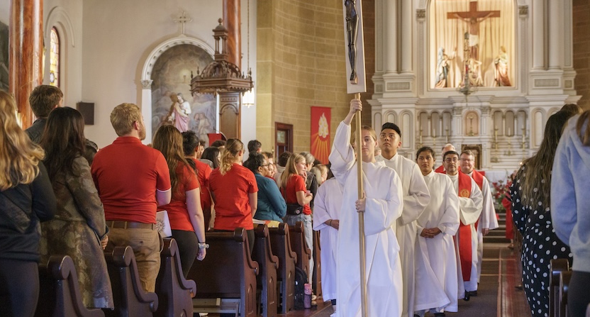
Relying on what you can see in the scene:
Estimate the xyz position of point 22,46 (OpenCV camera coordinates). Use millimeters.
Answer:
(-3065, -1259, 9171)

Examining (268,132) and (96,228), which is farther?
(268,132)

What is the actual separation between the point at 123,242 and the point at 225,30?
10.3 metres

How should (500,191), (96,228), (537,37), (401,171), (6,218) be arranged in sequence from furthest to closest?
(537,37)
(500,191)
(401,171)
(96,228)
(6,218)

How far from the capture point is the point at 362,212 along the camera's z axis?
5604mm

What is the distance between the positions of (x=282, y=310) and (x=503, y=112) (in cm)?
1251

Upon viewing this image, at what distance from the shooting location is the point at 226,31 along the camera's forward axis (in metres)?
14.9

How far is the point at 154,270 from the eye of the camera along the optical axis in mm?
5100

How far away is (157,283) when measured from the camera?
5324 millimetres

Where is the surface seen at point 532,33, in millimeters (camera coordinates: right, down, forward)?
(5584, -2937, 19149)

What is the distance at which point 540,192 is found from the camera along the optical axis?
459 cm

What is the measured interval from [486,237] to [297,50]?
6.30 meters

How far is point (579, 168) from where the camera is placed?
9.73 ft

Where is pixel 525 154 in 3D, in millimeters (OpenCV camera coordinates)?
(5448, -100, 19197)

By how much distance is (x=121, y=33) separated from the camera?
1884cm

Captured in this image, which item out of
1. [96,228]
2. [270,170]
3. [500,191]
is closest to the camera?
[96,228]

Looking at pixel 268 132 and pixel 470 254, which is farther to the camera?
pixel 268 132

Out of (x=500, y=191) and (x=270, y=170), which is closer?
(x=270, y=170)

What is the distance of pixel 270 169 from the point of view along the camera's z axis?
8.79 metres

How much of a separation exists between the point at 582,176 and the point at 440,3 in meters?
18.3

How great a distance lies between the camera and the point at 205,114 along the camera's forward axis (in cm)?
1879

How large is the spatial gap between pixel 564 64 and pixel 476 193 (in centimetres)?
1087

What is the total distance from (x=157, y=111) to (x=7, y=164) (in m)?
15.5
